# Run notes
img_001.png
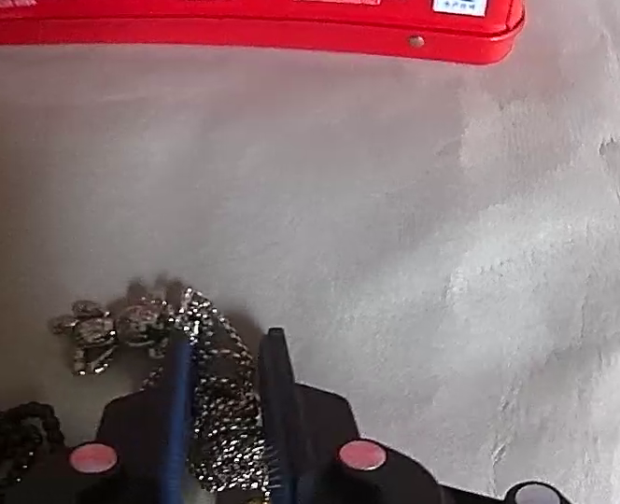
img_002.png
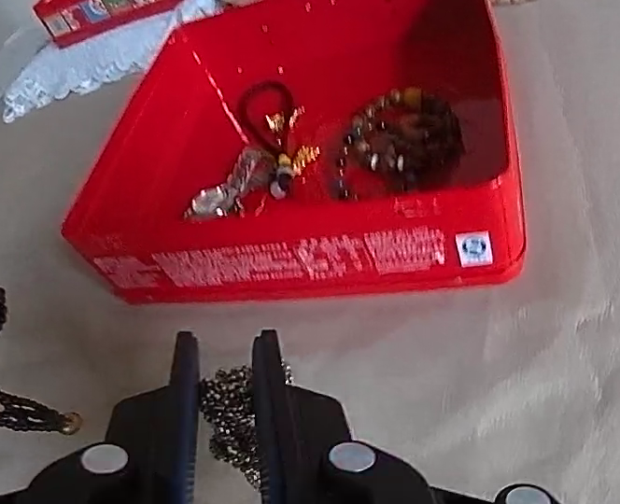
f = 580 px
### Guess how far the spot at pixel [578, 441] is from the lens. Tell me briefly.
The depth of the spot at pixel [578, 441] is 21 centimeters.

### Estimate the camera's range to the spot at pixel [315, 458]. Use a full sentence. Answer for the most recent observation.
The estimated depth of the spot at pixel [315, 458] from the camera is 9 centimeters.

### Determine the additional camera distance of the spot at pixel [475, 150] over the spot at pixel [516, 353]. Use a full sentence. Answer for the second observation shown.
The front-to-back separation from the spot at pixel [516, 353] back to the spot at pixel [475, 150] is 8 centimeters.

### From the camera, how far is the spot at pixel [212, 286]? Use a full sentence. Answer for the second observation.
Seen from the camera, the spot at pixel [212, 286] lies at a depth of 31 centimeters.

